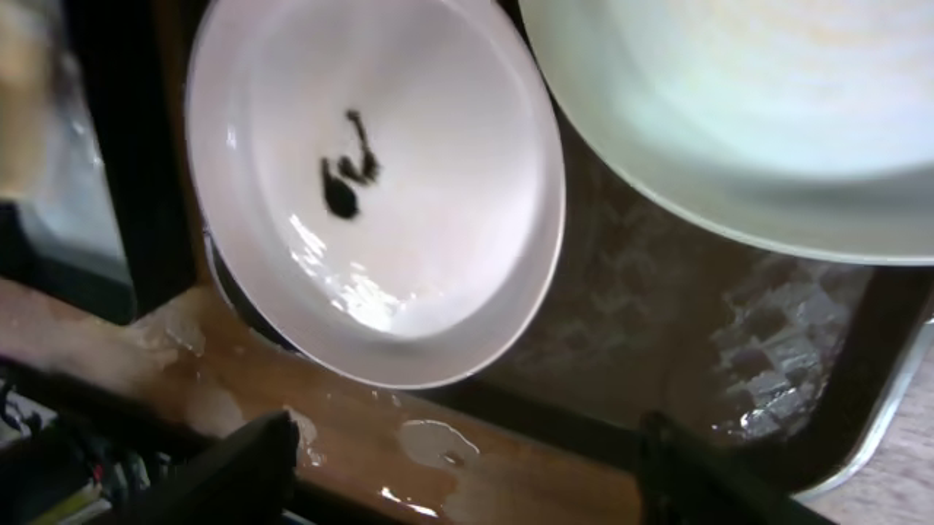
**What distance is the plate at x=374, y=145 from the robot's fingertips?**
14.6 cm

